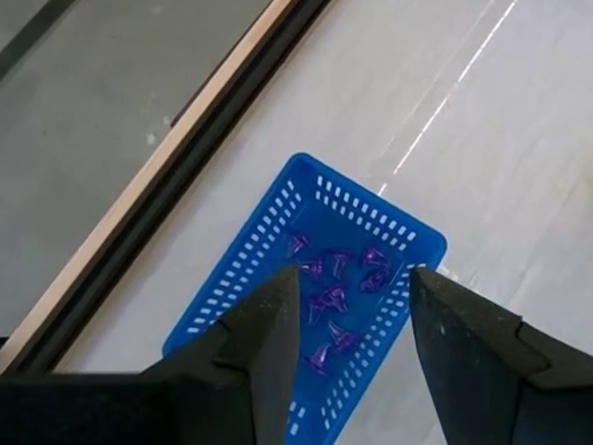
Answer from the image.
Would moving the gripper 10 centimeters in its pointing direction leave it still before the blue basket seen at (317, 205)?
yes
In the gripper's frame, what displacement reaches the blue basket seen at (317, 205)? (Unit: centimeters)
1.0 centimeters to the left, then 5.1 centimeters down, then 20.6 centimeters forward
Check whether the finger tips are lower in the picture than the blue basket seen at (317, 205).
yes
